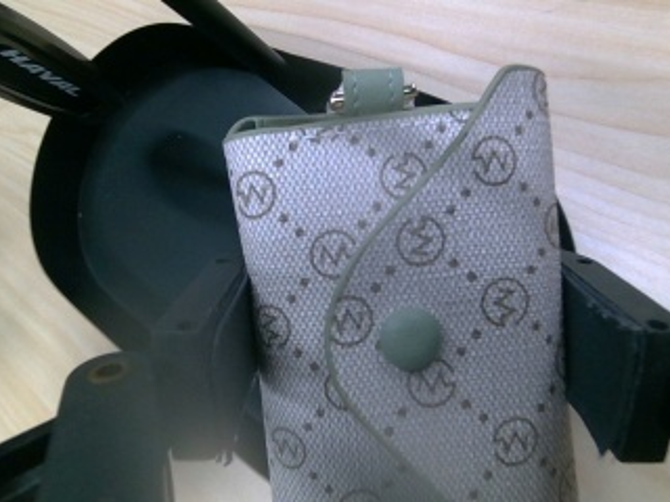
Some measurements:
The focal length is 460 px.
estimated 3D distance, the grey pouch at (386, 241) to the spot at pixel (474, 467) = 1.7 inches
camera range to the grey pouch at (386, 241) = 3.0 inches
the spot at pixel (317, 97) depth = 8.2 inches
the spot at pixel (564, 59) vs the spot at pixel (474, 467) closest = the spot at pixel (474, 467)
farther from viewpoint the spot at pixel (99, 295) vs the spot at pixel (218, 308) = the spot at pixel (99, 295)
camera range to the spot at pixel (409, 388) = 3.0 inches
range to the spot at pixel (72, 168) = 11.2 inches
